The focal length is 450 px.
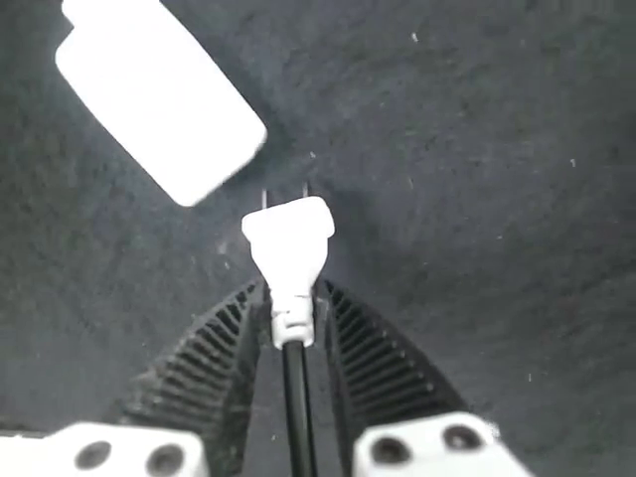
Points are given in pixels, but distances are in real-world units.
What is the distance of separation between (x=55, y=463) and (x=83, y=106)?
0.101 meters

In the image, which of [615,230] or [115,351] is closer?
[615,230]

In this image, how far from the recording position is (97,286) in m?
0.166

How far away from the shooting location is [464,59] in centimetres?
12.1

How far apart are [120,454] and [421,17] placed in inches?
4.60

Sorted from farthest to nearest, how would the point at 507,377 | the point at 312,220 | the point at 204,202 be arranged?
the point at 507,377, the point at 204,202, the point at 312,220

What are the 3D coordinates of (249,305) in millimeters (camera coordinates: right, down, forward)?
(-16, 19, 114)

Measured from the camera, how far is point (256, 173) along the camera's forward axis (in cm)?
14.0

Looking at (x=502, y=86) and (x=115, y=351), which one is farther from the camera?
(x=115, y=351)

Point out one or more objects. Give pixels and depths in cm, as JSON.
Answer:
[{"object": "outlet socket", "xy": [160, 109], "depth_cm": 11.4}]

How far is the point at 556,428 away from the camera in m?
0.187

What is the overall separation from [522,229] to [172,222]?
0.114m

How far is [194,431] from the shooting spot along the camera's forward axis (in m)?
0.078

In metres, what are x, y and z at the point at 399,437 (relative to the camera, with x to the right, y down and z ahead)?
(0.014, 0.033, 0.074)

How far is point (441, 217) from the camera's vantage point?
5.65 inches

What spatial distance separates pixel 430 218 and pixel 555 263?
0.148 feet

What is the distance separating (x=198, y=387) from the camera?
89 millimetres

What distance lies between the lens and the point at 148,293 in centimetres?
16.6
